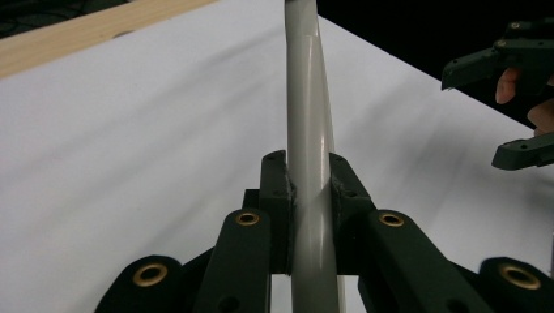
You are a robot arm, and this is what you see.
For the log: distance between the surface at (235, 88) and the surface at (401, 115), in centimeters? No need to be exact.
20 centimeters
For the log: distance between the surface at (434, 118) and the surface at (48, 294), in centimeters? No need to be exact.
41 centimeters
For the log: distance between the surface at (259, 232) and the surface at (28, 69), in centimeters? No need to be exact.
39 centimeters
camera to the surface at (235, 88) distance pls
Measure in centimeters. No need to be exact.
32 centimeters
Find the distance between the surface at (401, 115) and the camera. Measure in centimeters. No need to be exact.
34 centimeters
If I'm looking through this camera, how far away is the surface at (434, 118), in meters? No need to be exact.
0.35 meters
